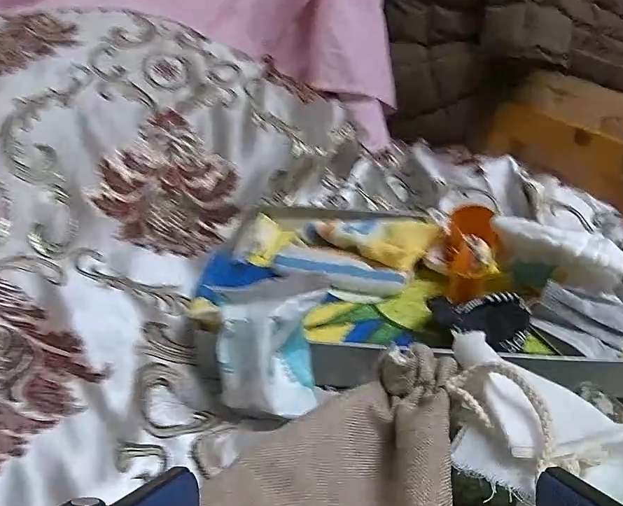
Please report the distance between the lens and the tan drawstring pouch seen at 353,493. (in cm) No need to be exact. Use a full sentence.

Along the camera's viewing axis, the tan drawstring pouch seen at 353,493 is 20 cm out.

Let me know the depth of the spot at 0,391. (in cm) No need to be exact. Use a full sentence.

The depth of the spot at 0,391 is 24 cm.

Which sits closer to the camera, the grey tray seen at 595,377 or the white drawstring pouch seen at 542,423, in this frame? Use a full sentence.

Comparing the grey tray seen at 595,377 and the white drawstring pouch seen at 542,423, the smaller distance from the camera belongs to the white drawstring pouch.

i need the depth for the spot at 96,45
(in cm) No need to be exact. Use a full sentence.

The spot at 96,45 has a depth from the camera of 57 cm.

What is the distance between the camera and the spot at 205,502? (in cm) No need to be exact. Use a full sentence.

From the lens, the spot at 205,502 is about 18 cm away.

